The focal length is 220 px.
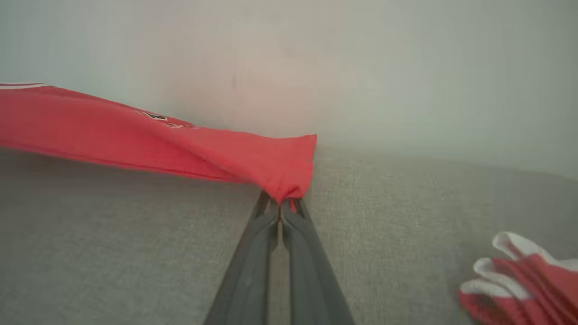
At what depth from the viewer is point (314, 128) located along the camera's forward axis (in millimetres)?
357

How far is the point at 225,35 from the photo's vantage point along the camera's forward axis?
0.289m

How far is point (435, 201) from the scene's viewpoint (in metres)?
0.182

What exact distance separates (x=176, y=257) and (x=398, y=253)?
14.5 cm

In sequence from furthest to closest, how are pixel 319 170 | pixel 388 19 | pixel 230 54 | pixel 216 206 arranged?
pixel 230 54, pixel 388 19, pixel 319 170, pixel 216 206

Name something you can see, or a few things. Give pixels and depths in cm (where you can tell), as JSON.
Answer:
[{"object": "pale wall", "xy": [406, 68], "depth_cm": 27.4}, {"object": "garment", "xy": [180, 145]}]

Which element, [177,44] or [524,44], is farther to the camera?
[177,44]

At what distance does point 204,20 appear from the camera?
0.922 ft

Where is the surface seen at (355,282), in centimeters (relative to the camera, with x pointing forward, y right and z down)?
(13.0, 3.8, 6.2)

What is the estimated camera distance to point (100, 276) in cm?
12.9

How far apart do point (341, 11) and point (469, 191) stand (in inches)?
9.24

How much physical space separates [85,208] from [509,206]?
1.155 ft

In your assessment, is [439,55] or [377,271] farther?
[439,55]

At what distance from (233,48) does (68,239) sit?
0.918 ft

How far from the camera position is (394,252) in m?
0.145

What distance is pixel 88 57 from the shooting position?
34.5cm

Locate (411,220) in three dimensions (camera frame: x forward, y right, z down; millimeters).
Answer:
(166, 91, 31)

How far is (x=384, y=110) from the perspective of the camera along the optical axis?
31.5 cm
